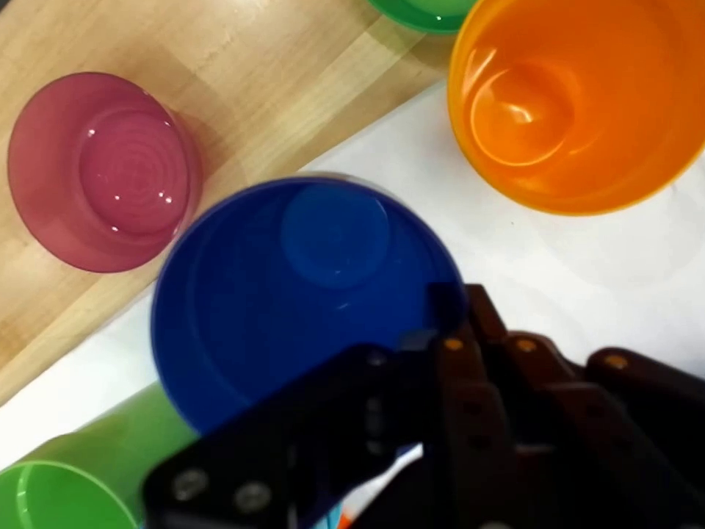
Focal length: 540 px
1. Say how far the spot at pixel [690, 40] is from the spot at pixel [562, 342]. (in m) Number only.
0.203
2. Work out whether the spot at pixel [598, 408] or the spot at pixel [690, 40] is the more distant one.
spot at pixel [690, 40]
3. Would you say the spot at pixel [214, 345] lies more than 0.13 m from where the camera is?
Yes
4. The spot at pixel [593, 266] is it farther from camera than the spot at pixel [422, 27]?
Yes
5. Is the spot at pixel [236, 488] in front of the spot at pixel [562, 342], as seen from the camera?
Yes
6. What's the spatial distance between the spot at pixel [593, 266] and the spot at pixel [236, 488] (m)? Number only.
0.302
